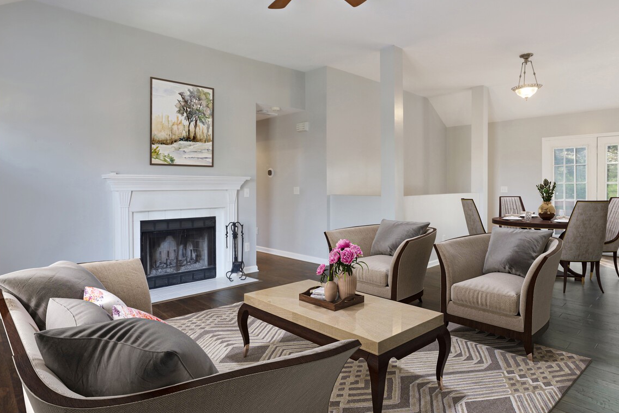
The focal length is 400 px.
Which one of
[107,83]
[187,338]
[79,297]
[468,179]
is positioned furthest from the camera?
[468,179]

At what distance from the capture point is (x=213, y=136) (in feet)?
15.9

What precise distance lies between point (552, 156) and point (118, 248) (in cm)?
714

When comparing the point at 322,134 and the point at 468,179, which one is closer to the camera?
the point at 322,134

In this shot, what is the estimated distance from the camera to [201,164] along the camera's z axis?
4744 millimetres

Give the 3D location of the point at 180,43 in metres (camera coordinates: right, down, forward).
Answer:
(-1.52, -1.92, 4.49)

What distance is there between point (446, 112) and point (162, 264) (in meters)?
6.11

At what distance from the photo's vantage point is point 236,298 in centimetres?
415

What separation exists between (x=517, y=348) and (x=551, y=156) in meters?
5.46

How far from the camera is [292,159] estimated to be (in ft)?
20.7

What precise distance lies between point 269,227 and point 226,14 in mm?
3744

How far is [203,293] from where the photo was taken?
4.32 m

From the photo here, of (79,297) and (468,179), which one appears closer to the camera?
(79,297)

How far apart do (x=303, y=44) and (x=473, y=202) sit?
2810 mm

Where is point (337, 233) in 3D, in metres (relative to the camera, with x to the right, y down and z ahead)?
(0.26, 0.26, 3.97)

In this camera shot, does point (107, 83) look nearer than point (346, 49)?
Yes

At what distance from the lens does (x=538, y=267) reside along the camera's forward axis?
2.67m

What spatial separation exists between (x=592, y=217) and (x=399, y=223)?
2.18 meters

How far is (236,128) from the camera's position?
16.8 ft

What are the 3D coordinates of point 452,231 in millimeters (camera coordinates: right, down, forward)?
(2221, 375, 6339)

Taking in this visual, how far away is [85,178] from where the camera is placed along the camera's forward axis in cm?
383

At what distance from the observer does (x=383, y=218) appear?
5.15 meters

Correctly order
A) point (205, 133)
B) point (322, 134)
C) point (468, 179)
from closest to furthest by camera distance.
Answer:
point (205, 133), point (322, 134), point (468, 179)
